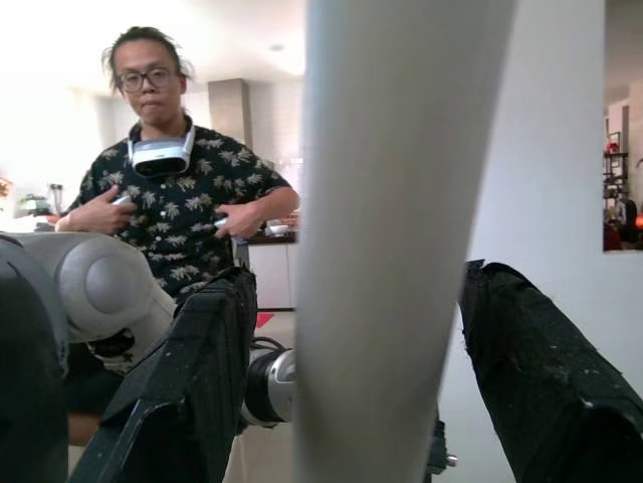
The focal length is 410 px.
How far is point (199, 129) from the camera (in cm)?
103.6
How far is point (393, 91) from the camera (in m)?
0.062
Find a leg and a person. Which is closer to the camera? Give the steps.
Leg: at (398, 242), depth ≈ 7.1 cm
Person: at (170, 190), depth ≈ 99.8 cm
Compare the depths: 7.1 < 99.8
Closer to the camera: leg
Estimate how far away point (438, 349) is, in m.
0.081
